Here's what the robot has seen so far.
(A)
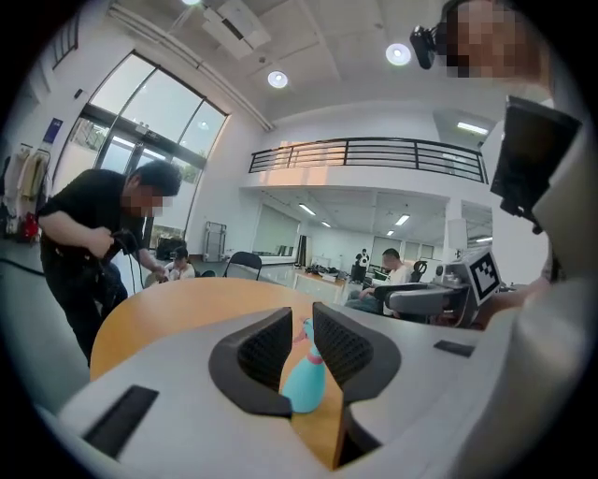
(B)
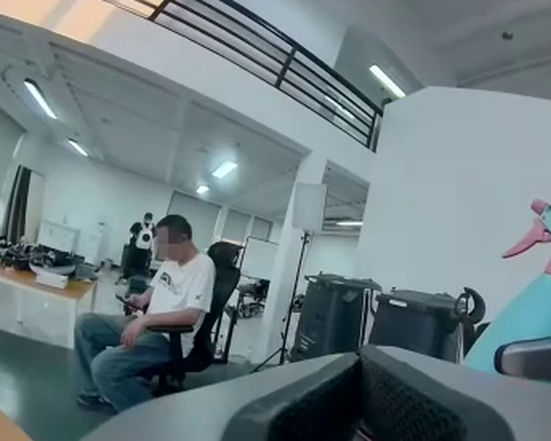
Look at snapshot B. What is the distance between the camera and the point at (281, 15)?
272 centimeters

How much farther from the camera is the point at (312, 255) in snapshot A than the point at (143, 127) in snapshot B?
415 centimeters

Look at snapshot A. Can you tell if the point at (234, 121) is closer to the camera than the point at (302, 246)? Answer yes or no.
yes

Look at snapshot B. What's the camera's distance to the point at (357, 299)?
182 centimeters

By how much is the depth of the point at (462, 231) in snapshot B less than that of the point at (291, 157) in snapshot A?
174 centimeters

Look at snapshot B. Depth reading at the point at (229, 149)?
383 centimeters

